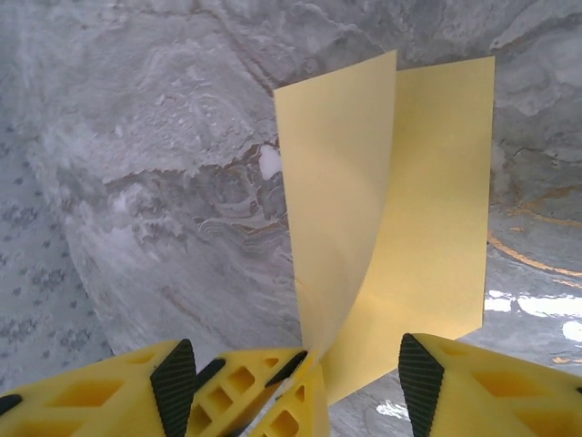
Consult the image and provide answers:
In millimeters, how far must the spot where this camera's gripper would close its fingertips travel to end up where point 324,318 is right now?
101

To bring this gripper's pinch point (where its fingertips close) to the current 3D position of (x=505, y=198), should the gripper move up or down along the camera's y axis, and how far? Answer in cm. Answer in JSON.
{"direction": "up", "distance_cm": 4.2}

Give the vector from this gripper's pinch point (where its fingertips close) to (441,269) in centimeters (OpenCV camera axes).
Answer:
(5.7, -1.5, 4.5)

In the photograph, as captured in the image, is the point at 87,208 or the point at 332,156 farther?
the point at 87,208

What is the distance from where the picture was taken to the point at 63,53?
322 mm

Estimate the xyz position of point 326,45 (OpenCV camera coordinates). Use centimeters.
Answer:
(1.4, -7.0, 14.2)

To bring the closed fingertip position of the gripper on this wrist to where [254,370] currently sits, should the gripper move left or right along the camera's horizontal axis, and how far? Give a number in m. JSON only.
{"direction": "left", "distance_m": 0.019}

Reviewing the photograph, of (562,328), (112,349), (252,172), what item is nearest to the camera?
(562,328)

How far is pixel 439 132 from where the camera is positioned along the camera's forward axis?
0.122 metres

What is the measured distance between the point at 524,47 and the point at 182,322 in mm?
332

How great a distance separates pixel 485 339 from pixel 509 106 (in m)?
0.087

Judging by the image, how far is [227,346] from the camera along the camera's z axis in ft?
0.961

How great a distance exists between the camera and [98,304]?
553 millimetres

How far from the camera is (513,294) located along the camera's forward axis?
4.92 inches

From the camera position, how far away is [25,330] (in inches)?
22.14

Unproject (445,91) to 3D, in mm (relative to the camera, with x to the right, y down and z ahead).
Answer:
(51, -42, 117)

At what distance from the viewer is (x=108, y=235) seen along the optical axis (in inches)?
16.02

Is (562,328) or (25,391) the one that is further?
(562,328)

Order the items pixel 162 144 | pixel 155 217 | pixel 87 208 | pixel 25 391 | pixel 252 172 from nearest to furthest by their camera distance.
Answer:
pixel 25 391
pixel 252 172
pixel 162 144
pixel 155 217
pixel 87 208

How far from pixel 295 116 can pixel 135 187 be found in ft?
0.661

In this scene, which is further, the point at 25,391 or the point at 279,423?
the point at 279,423

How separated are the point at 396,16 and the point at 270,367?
0.496 feet

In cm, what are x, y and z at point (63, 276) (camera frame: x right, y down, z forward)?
(-39.4, 9.9, 60.5)

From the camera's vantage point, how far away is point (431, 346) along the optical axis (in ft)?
0.264

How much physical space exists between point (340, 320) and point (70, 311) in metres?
0.597

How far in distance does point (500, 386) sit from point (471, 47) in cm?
9.6

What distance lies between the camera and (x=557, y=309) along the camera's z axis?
0.117 metres
